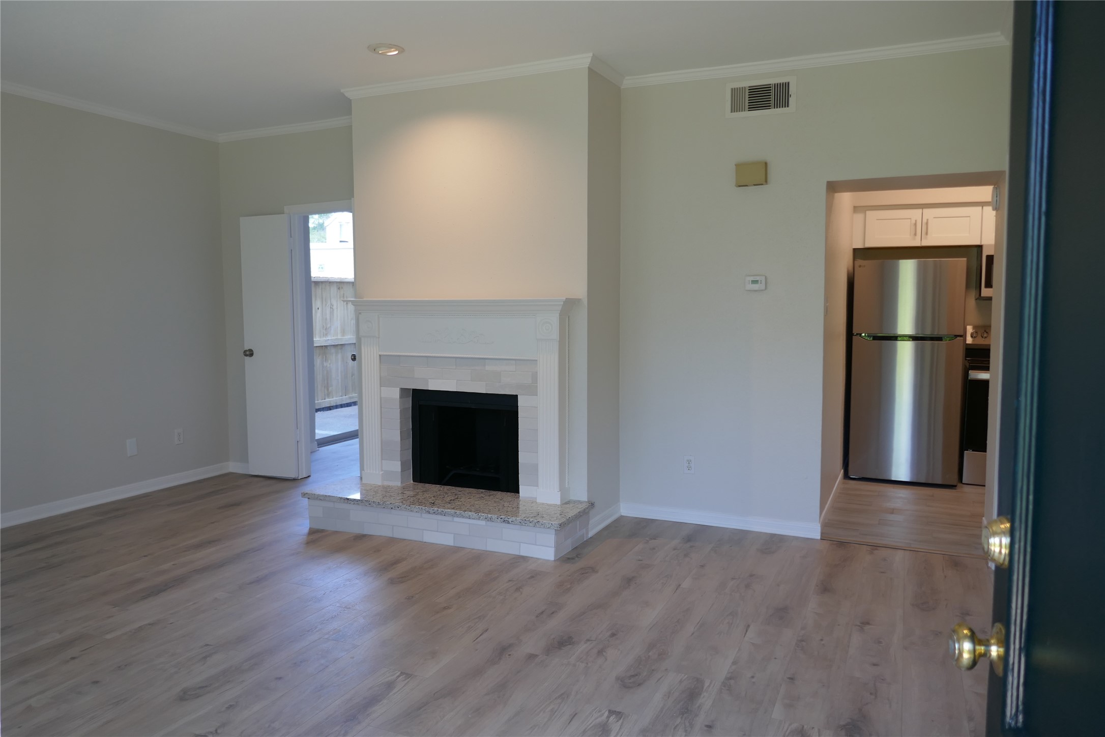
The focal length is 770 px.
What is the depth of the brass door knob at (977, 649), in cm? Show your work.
Endpoints: (949, 649), (1005, 649)
Physical size: about 7.0 cm
Size in pixels = 1005 - 949 = 56 px
Depth = focal length * physical size / size in pixels = 770 * 7.0 / 56 = 96.2 cm
